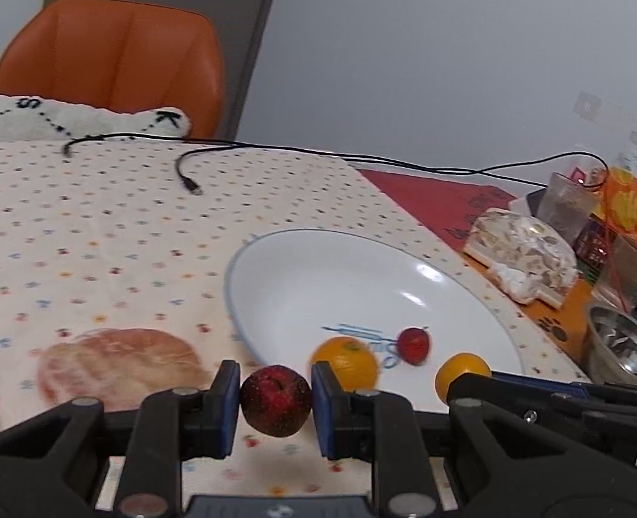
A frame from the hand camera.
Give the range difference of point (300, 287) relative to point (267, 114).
roughly -1403 millimetres

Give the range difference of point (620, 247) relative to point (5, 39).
roughly -643 millimetres

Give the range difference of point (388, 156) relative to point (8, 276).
roughly 1008 millimetres

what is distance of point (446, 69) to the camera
roughly 1074 millimetres

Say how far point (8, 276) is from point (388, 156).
roughly 1125 millimetres

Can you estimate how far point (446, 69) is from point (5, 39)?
roughly 1442 millimetres

